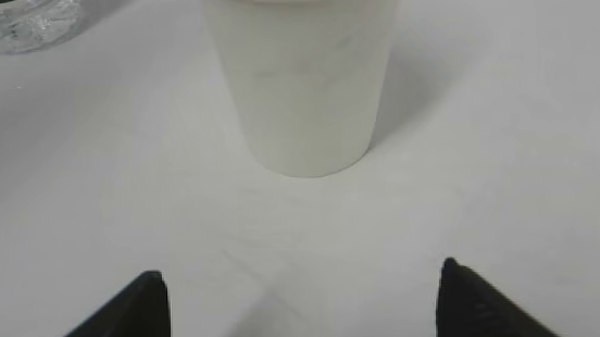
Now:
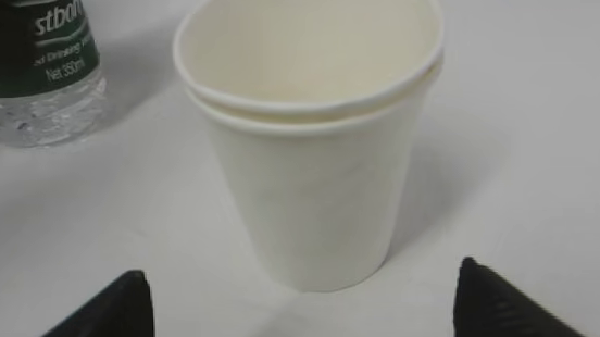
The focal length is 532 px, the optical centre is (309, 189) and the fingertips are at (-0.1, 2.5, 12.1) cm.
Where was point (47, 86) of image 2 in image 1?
out of view
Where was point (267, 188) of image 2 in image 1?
[261, 65]
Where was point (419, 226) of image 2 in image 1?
[399, 120]
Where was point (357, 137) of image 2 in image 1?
[348, 5]
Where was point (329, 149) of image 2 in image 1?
[322, 17]
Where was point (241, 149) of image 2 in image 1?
[237, 21]
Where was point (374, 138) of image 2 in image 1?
[364, 7]
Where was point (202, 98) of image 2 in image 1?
out of view
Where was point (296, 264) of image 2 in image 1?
[286, 149]
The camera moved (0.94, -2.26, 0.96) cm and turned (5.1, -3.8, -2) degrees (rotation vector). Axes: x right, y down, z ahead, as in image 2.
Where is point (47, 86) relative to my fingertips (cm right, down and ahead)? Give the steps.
Same point in image 1: out of view, so can't triangulate
Depth ≈ 23.9 cm
Right of the camera ≈ -11.6 cm
Down from the camera ≈ -4.6 cm
Offset = (right, down, depth) - fingertips = (-11.6, -4.6, 23.9) - (-0.1, 2.5, 12.1) = (-11.5, -7.1, 11.8) cm
Between the fingers? no
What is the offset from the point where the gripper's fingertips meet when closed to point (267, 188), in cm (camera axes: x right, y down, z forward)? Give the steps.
Same point in image 1: (261, 65)
Lens distortion: small
Without the rotation = (261, 65) rotated by (-5.1, 3.8, 2) degrees = (300, 113)
Parallax in y = 113 - 188 = -75 px
Pixels from centre = 113 - 189 = -76 px
Depth = (focal length × move down - pixels from centre × move ahead) / parallax = (532 × (-2.26) - (-76) × 0.96) / (-75) = (-1202.32 - (-72.96)) / (-75) = -1129.36 / (-75) = 15.1 cm
Right of the camera = (x - centre x) × depth / focal length = (267 - 309) × 15.1 / 532 = -1.2 cm
Down from the camera = (y - centre y) × depth / focal length = (188 - 189) × 15.1 / 532 = 0.0 cm
Offset = (right, down, depth) - fingertips = (-1.2, 0.0, 15.1) - (-0.1, 2.5, 12.1) = (-1.1, -2.5, 3.0) cm
Between the fingers? no
